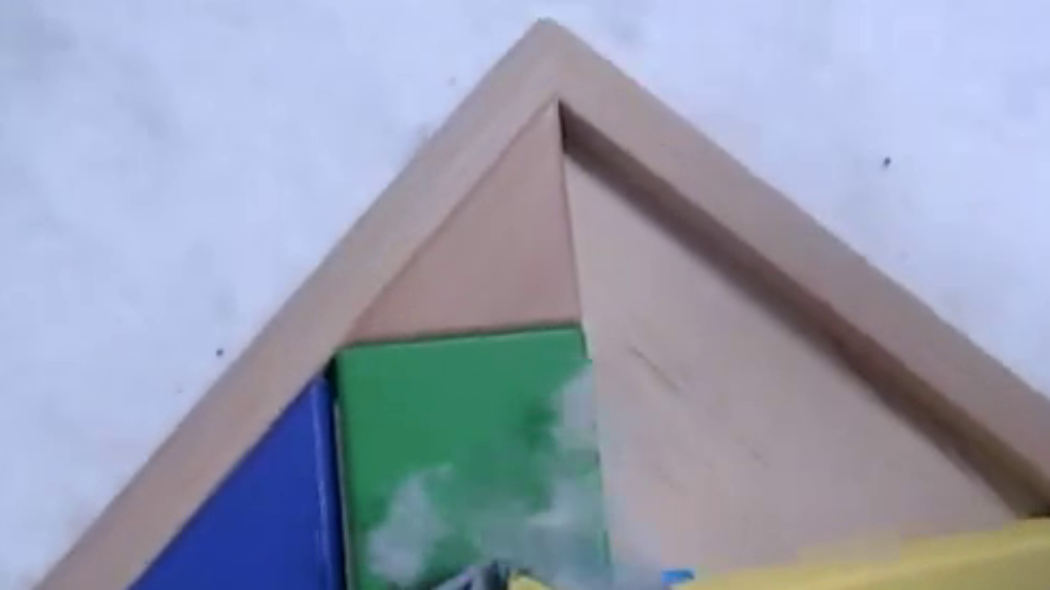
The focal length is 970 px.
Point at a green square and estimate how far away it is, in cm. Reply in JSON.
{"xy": [469, 460], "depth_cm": 13.1}
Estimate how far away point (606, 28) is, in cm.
13.8
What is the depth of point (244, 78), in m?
0.135
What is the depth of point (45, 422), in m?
0.131
